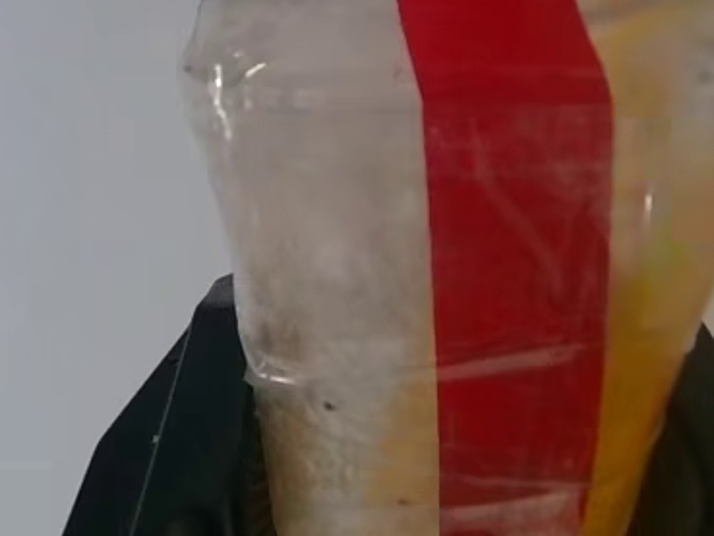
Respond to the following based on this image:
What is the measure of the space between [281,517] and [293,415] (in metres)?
0.013

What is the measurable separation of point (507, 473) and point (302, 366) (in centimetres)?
1.9

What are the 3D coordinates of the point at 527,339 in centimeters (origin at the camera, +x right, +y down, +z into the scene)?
(1.3, 0.5, 6.0)

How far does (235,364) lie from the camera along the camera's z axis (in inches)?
2.79

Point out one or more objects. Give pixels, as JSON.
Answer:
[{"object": "red label strip", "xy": [498, 233]}, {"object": "orange-yellow drink", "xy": [676, 192]}]

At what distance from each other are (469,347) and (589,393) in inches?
0.40

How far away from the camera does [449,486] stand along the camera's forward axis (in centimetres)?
6.7

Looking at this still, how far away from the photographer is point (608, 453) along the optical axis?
0.209 ft

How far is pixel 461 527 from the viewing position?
0.069m

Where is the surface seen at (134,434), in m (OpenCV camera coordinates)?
(-0.019, 0.014, 0.066)

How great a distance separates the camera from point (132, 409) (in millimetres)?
68

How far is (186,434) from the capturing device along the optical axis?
0.216 ft

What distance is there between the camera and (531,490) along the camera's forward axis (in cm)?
6.6

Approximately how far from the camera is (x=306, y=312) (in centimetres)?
6.3

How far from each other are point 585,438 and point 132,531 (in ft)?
0.119
